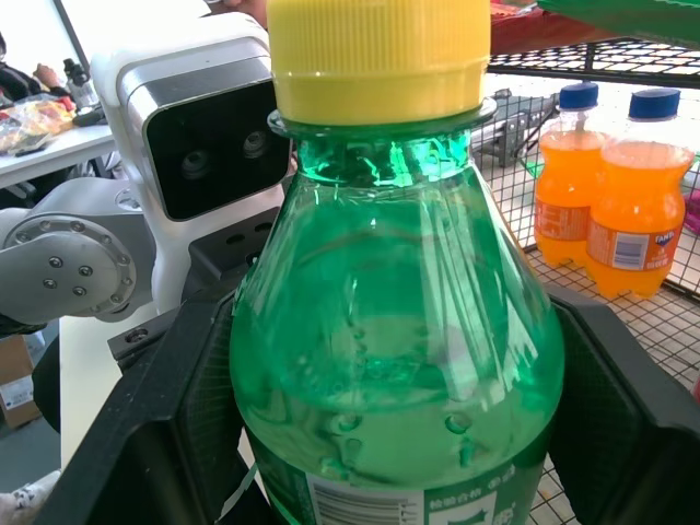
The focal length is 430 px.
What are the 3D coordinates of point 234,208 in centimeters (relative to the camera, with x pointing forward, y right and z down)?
(13.7, -3.5, -1.7)

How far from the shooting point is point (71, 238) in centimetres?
18.6

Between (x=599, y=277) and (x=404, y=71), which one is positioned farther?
(x=599, y=277)

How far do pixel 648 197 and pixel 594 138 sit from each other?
0.067 meters

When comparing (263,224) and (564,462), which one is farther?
(263,224)

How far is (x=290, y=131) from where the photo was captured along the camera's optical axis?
62 millimetres

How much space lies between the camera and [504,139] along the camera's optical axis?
0.620m

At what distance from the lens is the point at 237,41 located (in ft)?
0.385

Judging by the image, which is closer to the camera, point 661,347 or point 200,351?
point 200,351

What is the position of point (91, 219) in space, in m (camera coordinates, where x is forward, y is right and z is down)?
(0.187, -0.111, -0.018)

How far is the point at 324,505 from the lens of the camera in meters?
0.063

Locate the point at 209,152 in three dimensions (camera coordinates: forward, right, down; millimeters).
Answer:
(113, -36, -28)

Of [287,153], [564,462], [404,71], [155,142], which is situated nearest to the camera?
[404,71]

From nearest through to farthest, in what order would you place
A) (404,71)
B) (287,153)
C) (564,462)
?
(404,71)
(564,462)
(287,153)

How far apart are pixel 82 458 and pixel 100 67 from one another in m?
0.092

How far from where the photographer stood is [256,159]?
12.3 centimetres

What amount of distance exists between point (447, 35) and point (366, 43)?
0.010 meters

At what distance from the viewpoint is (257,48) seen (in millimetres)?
119

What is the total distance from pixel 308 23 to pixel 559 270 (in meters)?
0.397

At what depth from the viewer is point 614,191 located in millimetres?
320

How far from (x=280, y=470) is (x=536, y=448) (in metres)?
0.039

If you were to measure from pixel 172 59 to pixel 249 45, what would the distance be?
0.071ft

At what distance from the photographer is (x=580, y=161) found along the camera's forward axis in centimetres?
35.2
